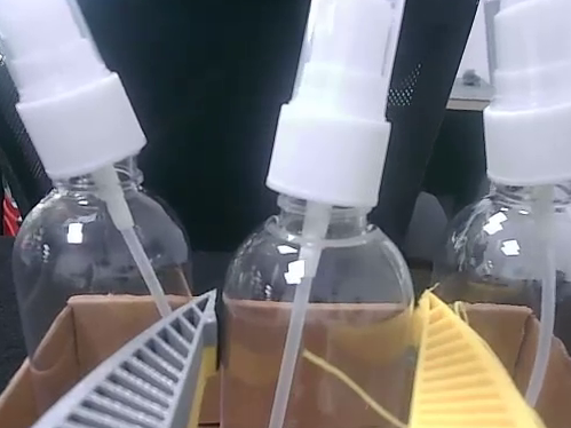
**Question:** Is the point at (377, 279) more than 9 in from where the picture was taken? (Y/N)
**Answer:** N

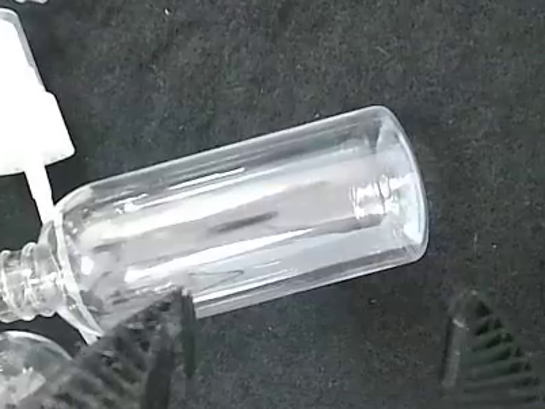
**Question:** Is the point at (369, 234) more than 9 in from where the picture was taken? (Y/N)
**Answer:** N

